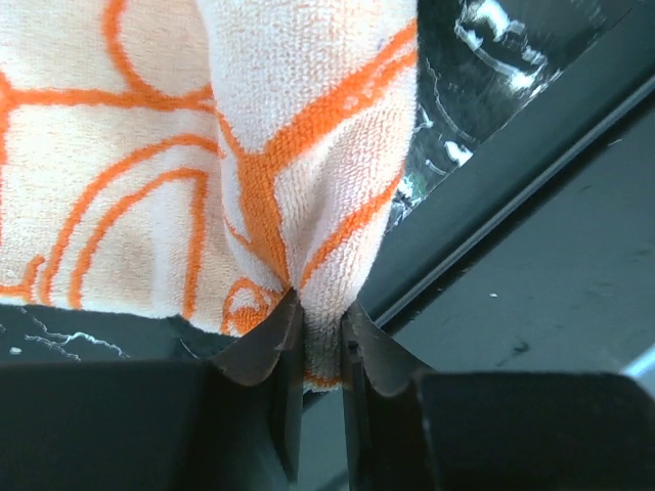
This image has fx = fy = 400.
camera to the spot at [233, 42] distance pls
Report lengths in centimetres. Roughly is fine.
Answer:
Somewhere near 11 centimetres.
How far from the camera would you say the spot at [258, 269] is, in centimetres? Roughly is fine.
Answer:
Depth: 14 centimetres.
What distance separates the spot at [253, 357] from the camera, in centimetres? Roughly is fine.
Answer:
8 centimetres.
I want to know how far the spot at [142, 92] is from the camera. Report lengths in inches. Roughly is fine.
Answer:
I'd say 5 inches.
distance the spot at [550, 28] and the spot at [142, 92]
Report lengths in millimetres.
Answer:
Looks like 167 millimetres.
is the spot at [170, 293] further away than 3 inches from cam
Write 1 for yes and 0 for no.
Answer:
1
